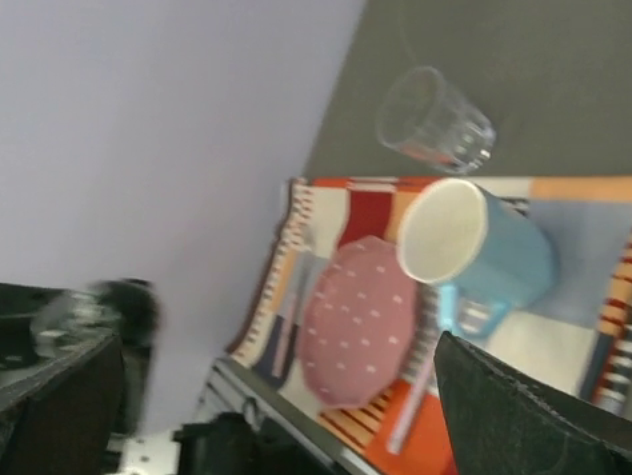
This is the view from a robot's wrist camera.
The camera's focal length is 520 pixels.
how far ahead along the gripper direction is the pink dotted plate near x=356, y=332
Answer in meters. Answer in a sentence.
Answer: Moving straight along its axis, the tool tip reaches the level of the pink dotted plate after 0.248 meters.
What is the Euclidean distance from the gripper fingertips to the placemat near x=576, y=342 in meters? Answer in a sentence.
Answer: The placemat is located 0.320 meters from the end effector's fingertips.
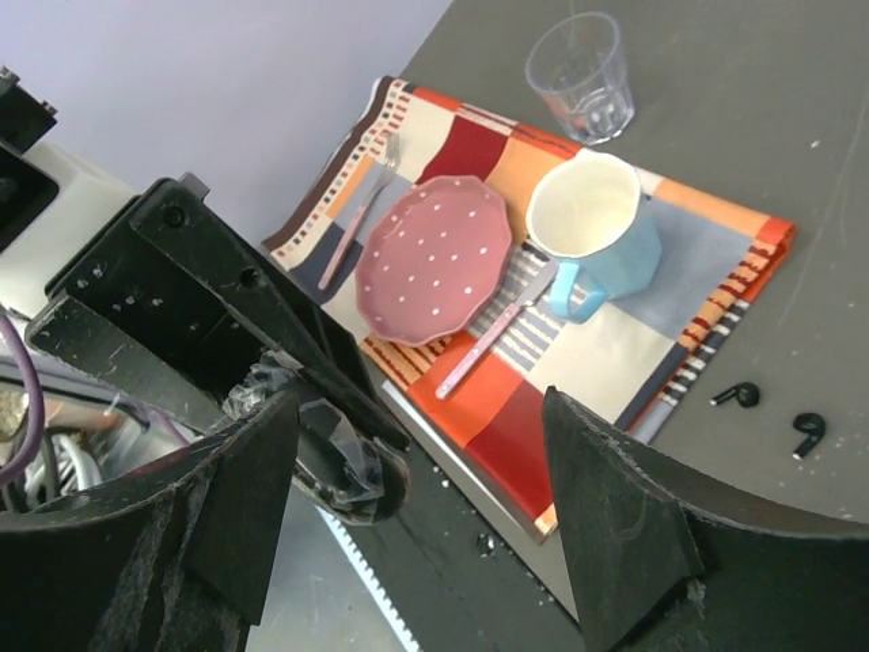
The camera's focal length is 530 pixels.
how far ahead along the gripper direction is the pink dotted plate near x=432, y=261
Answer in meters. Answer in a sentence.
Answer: Moving straight along its axis, the tool tip reaches the level of the pink dotted plate after 0.346 meters.
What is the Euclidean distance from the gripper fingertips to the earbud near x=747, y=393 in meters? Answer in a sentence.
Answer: The earbud near x=747, y=393 is located 0.316 meters from the end effector's fingertips.
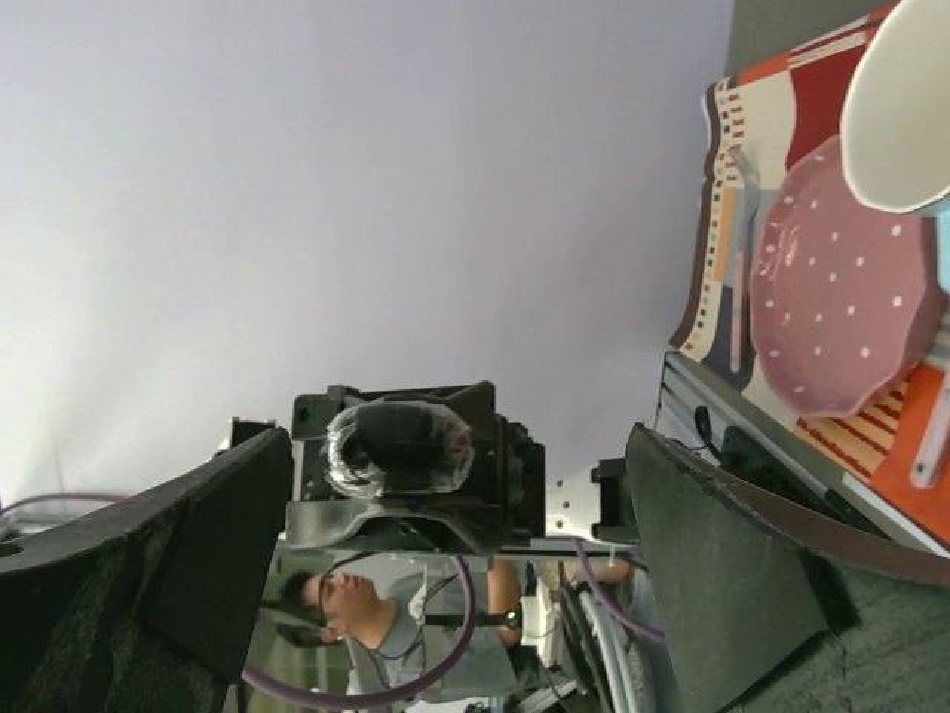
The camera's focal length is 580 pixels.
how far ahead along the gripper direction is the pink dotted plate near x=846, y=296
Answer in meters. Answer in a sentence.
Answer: Moving straight along its axis, the tool tip reaches the level of the pink dotted plate after 0.208 meters.
